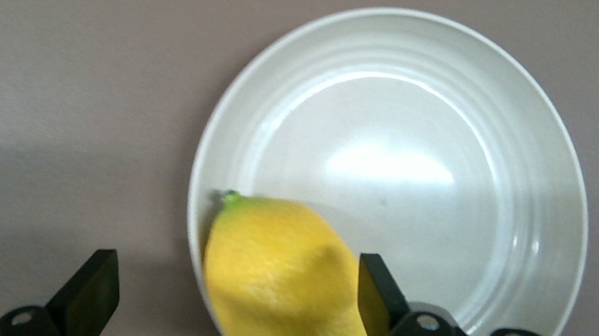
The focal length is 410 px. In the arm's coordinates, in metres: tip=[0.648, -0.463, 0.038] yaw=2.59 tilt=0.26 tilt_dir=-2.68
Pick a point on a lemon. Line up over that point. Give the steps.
Lemon: pixel (278, 271)
Where the gripper would land: (239, 272)
Error right in the image ≈ 0.013 m
Error up in the image ≈ 0.003 m
Image right, in the arm's axes = (cos(yaw), sin(yaw)) = (cos(2.59), sin(2.59)) = (-0.852, 0.524)
Image up, in the arm's axes = (-sin(yaw), cos(yaw)) = (-0.524, -0.852)
Move = error right × image right + error up × image up = 0.013 × (-0.852, 0.524) + 0.003 × (-0.524, -0.852) = (-0.013, 0.004) m
New position = tip + move = (0.648, -0.463) + (-0.013, 0.004) = (0.635, -0.459) m
Length of the move = √((-0.013)² + 0.004²) = 0.014 m
Lined up already (within 0.02 m)? 0.014 < 0.02, so yes
